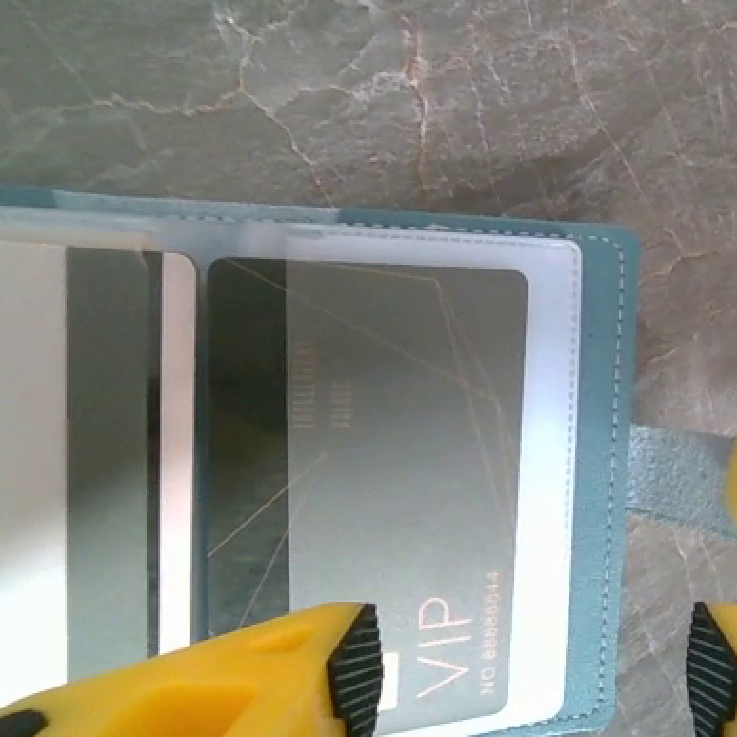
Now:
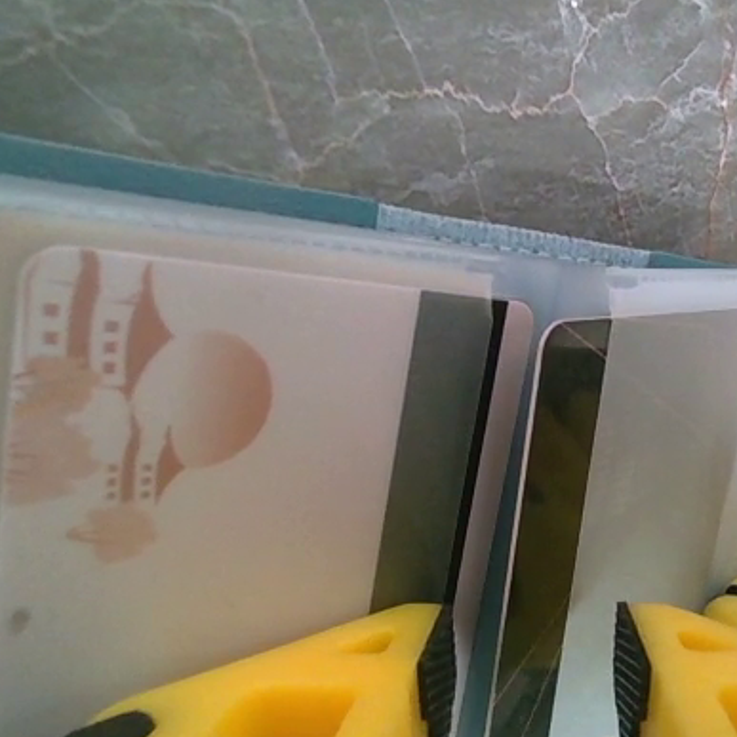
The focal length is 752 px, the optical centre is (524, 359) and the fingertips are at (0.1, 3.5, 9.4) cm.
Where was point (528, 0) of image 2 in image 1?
[183, 23]
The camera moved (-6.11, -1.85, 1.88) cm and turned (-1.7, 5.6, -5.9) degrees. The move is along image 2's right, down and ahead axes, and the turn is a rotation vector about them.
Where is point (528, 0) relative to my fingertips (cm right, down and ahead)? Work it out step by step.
In image 1: (183, 23)
Lens distortion: small
With the camera's turn undone = (183, 23) rotated by (1.7, -5.6, 5.9) degrees = (125, -61)
Parallax in x = 125 - 528 = -403 px
Pixels from centre = 125 - 524 = -399 px
Depth = (focal length * move right - pixels from centre * move ahead) / parallax = (752 * (-6.11) - (-399) * 1.88) / (-403) = (-4594.72 - (-750.12)) / (-403) = -3844.6 / (-403) = 9.5 cm
Right of the camera = (x - centre x) * depth / focal length = (528 - 524) * 9.5 / 752 = 0.1 cm
Down from the camera = (y - centre y) * depth / focal length = (0 - 359) * 9.5 / 752 = -4.5 cm
From the fingertips = (right, down, depth) - fingertips = (0.1, -4.5, 9.5) - (0.1, 3.5, 9.4) = (0.0, -8.0, 0.1) cm
Between the fingers? no
